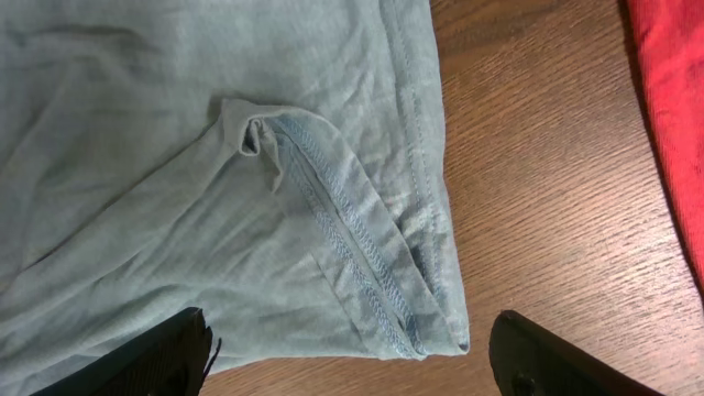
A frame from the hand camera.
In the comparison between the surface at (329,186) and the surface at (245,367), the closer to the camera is the surface at (329,186).
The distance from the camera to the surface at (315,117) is 174 mm.
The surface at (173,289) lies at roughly 205 mm from the camera.
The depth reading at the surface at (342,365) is 200 mm.
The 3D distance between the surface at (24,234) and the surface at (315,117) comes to 194 mm.
